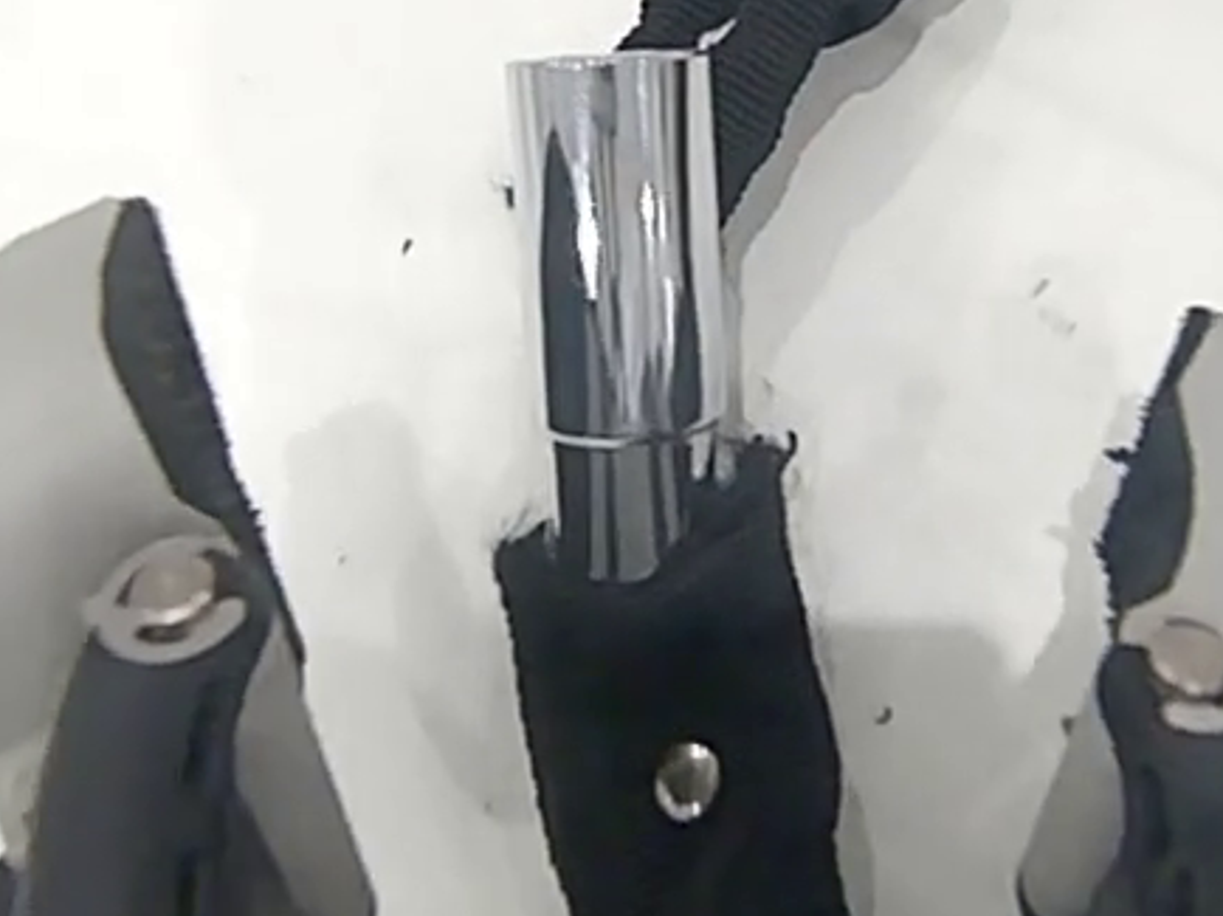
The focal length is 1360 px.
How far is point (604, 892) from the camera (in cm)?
12.0
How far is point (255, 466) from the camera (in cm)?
15.7
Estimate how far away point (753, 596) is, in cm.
12.0
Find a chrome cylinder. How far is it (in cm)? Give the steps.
Position in the image: (632, 308)
Edge pixels: (607, 55), (653, 566)
Size in the image = √((653 - 607)² + (566 - 55)²) = 513 px
Real size ≈ 4.5 cm
Distance from the camera = focal length × real size / size in the image = 1360 × 4.5 / 513 = 11.9 cm
